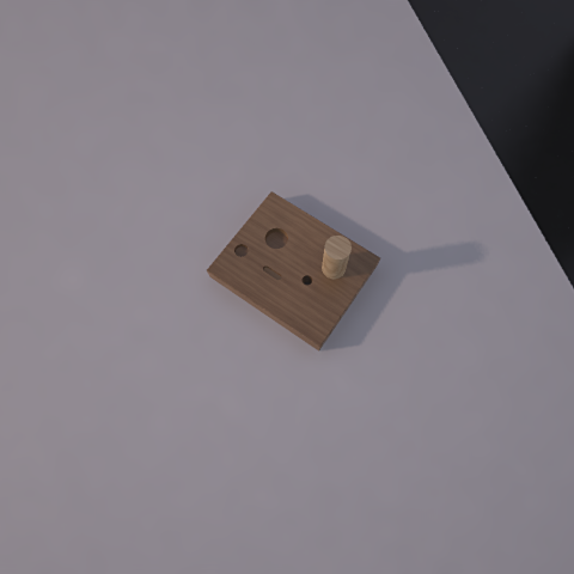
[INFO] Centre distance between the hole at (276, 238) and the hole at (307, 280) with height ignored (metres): 0.040 m
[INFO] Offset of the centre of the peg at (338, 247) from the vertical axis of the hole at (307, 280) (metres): 0.021 m
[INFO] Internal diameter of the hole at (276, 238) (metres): 0.017 m
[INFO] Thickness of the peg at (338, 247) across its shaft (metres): 0.017 m
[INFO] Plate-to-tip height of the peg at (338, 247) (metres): 0.035 m
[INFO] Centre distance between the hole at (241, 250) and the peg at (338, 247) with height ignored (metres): 0.069 m
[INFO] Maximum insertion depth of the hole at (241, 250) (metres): 0.004 m
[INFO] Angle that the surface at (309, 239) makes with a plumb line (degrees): 90°
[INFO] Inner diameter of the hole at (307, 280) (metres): 0.008 m
